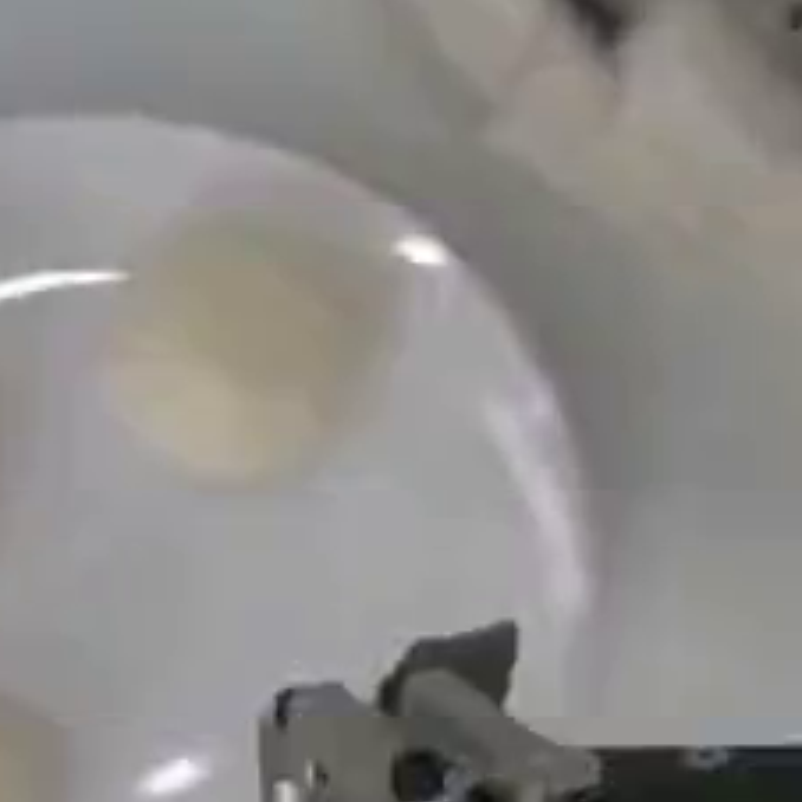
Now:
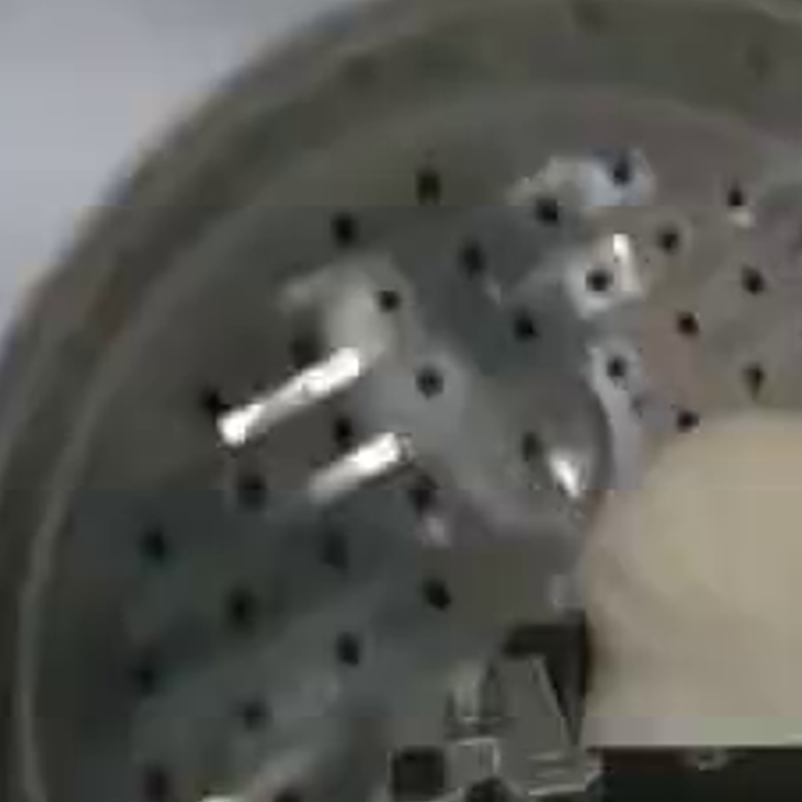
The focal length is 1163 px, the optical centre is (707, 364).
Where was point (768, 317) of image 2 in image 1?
out of view
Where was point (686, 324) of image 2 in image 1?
out of view
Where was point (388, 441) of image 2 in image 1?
out of view
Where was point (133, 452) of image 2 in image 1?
out of view
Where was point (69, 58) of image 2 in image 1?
out of view
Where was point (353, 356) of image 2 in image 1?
out of view
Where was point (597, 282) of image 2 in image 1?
out of view
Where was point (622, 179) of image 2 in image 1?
out of view
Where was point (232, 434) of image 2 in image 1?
out of view
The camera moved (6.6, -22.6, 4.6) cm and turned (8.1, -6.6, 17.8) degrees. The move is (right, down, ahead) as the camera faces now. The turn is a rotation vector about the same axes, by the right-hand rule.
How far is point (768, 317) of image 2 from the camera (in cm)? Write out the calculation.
In image 1: out of view, so can't triangulate
Estimated depth: about 33.8 cm
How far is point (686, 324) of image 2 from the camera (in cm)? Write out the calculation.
In image 1: out of view, so can't triangulate
Estimated depth: about 33.2 cm
